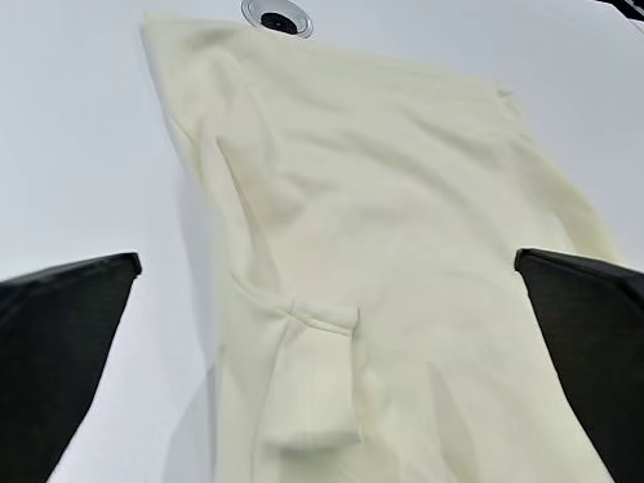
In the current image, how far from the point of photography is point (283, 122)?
273 mm

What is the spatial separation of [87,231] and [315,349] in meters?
0.121

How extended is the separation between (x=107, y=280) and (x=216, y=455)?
0.097 metres

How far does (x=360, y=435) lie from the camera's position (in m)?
0.169

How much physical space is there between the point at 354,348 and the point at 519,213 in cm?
18.6

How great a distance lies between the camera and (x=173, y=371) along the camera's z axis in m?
0.168

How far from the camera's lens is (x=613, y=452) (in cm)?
6.0

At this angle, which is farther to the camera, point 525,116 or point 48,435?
point 525,116

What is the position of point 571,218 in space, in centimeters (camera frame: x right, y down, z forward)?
(20.6, -1.9, 30.7)

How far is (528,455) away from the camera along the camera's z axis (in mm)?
184

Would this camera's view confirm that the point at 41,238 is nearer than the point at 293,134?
Yes

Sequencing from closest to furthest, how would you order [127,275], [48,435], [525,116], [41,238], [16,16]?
[48,435], [127,275], [41,238], [16,16], [525,116]

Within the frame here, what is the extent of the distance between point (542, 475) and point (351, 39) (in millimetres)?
360

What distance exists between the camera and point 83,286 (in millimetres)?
84

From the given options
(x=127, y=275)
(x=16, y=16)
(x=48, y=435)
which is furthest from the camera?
(x=16, y=16)

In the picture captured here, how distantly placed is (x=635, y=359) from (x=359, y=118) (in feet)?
0.887

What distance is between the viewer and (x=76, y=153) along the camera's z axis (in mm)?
218

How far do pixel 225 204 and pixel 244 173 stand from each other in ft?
0.088

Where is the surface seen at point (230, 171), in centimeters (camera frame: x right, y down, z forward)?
(-5.3, -4.1, 23.6)

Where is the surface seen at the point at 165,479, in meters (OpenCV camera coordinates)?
(-0.057, 0.087, 0.146)

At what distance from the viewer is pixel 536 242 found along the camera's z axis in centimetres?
27.7

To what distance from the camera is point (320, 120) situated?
286 mm

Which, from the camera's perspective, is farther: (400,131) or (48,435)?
(400,131)
